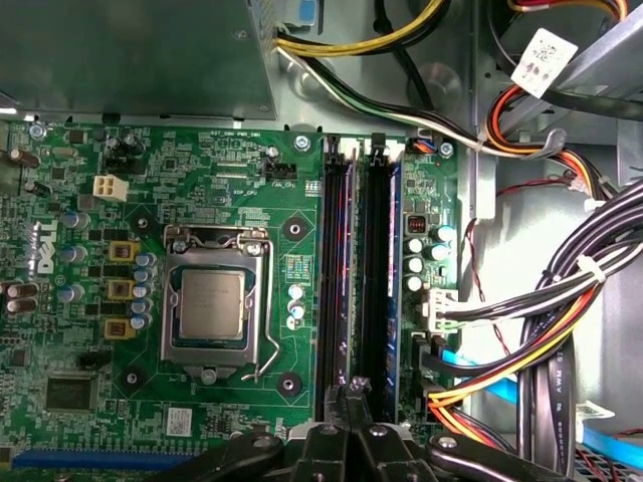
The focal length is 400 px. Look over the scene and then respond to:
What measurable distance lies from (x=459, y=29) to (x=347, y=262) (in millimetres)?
143

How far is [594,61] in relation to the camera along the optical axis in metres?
0.12

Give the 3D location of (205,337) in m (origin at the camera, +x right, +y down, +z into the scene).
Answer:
(-0.054, 0.043, 0.187)

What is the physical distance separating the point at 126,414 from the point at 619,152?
24.4cm

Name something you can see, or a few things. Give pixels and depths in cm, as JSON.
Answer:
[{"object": "processor socket", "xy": [210, 305], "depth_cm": 18.7}]

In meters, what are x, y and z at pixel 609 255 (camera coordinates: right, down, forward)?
(0.107, 0.003, 0.145)

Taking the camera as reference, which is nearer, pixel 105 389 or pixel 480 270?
pixel 105 389

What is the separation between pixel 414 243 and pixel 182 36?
126mm

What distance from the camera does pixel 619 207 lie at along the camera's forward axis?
0.14 metres

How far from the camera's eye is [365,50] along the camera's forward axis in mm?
172

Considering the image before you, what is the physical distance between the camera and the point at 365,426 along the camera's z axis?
110 mm

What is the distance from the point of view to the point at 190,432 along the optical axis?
0.19 m

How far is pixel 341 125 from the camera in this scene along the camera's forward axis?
0.21 metres

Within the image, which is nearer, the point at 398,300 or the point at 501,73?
the point at 398,300

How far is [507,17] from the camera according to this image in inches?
7.37

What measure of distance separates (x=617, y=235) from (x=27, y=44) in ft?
0.75

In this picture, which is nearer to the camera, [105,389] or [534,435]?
[534,435]

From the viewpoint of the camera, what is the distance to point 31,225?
194mm
